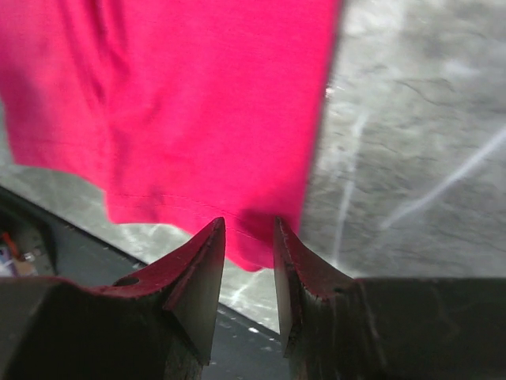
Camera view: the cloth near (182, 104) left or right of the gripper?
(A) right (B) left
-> B
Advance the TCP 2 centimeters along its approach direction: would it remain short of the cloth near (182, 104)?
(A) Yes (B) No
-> A
